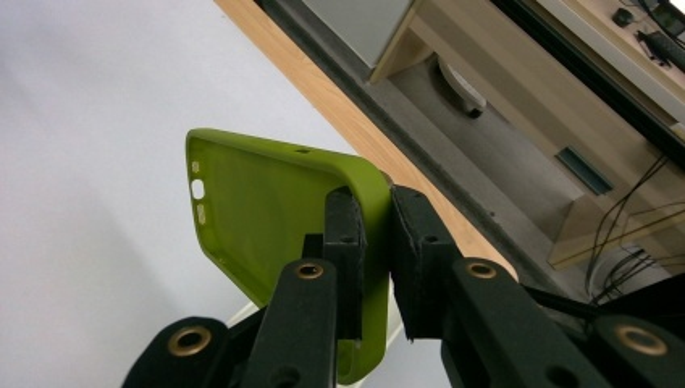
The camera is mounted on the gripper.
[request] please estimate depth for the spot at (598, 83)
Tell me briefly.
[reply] The depth of the spot at (598, 83) is 33.9 in.
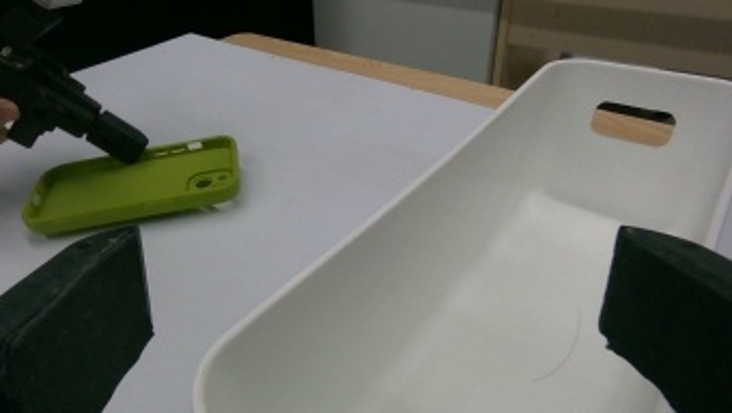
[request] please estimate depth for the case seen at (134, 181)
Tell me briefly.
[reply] The depth of the case seen at (134, 181) is 13.5 in.
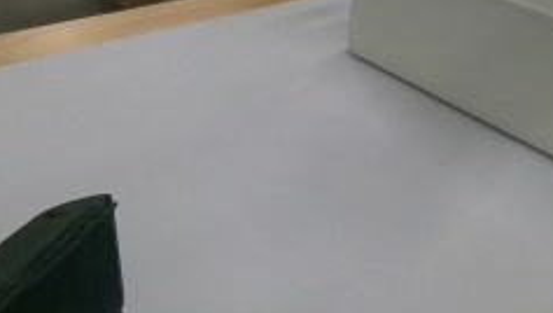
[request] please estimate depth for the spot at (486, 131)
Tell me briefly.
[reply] The depth of the spot at (486, 131) is 14.9 in.
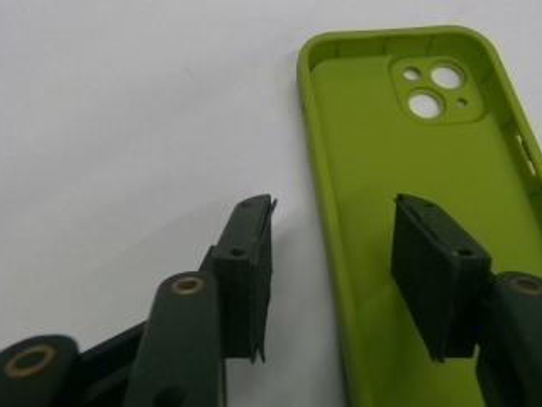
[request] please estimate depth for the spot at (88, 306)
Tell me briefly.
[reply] The depth of the spot at (88, 306) is 4.4 in.
